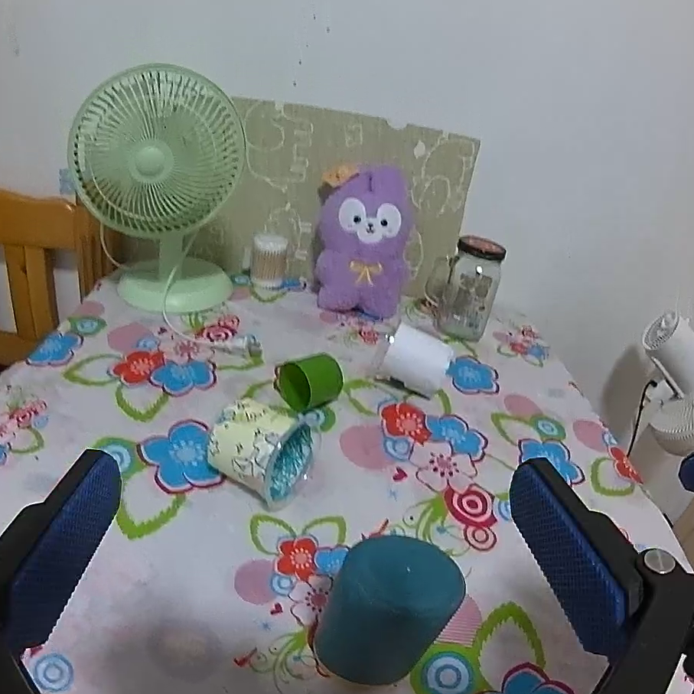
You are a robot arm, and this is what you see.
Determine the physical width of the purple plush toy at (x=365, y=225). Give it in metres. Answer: 0.124m.
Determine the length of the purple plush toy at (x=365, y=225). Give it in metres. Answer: 0.217m.
